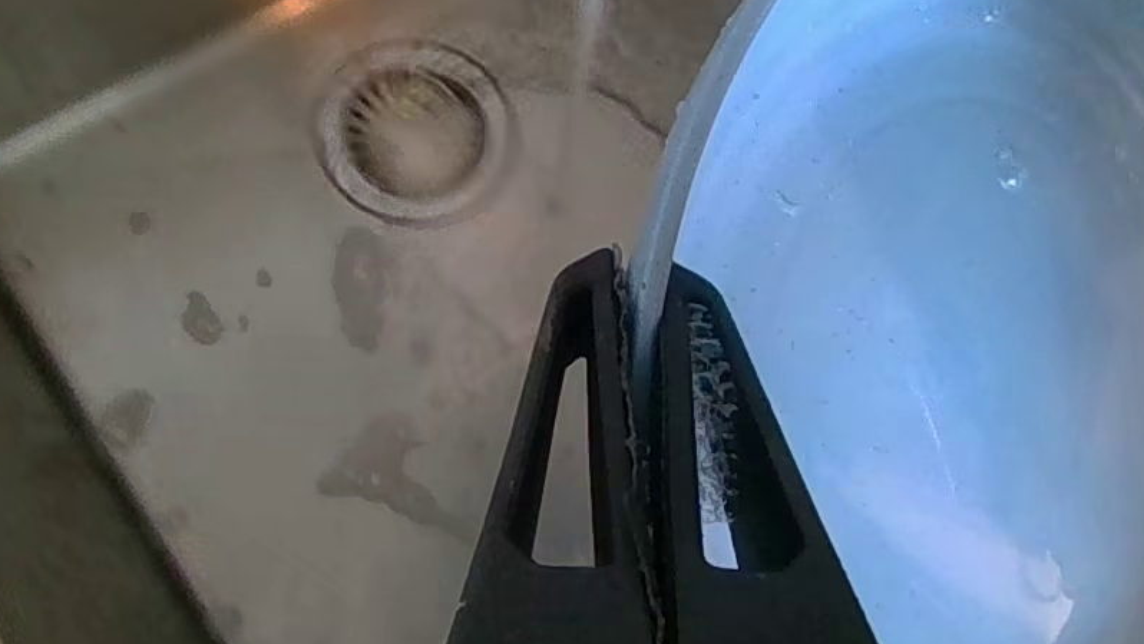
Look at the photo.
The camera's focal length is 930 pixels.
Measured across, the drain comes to 11.2 cm.
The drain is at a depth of 55.4 cm.
